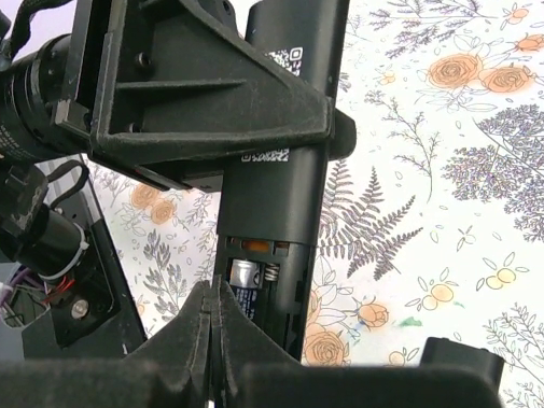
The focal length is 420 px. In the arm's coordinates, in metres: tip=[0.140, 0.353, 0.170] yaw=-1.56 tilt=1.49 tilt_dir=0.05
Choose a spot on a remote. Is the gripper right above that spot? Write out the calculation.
Remote: at (289, 158)
Going straight down, the gripper lands at: (329, 396)
Gap right in the image ≈ 0.037 m (measured parallel to the ground, though from here the point appears left of the landing spot)
Gap up in the image ≈ 0.031 m
Image right, in the arm's axes = (cos(yaw), sin(yaw)) = (cos(-1.56), sin(-1.56)) = (0.011, -1.000)
Image up, in the arm's axes = (-sin(yaw), cos(yaw)) = (1.000, 0.011)
Move = gap right × image right + gap up × image up = 0.037 × (0.011, -1.000) + 0.031 × (1.000, 0.011) = (0.031, -0.037) m
Target = tip + move = (0.140, 0.353) + (0.031, -0.037) = (0.171, 0.316) m
Length of the move = √(0.031² + (-0.037)²) = 0.048 m
Lined up (within 0.02 m)? 0.048 ≥ 0.02, so no
